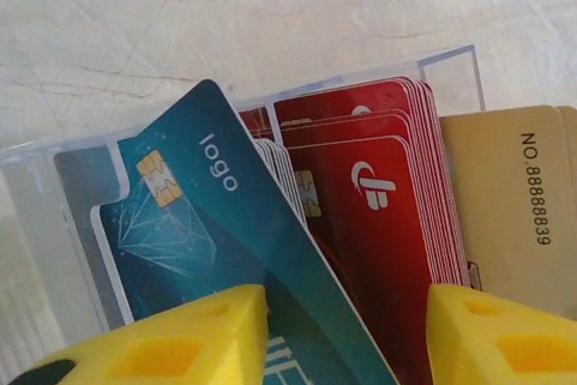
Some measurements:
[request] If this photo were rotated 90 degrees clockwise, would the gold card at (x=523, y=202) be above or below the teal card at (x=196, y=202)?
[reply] below
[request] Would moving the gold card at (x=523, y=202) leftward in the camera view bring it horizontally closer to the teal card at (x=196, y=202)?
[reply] yes
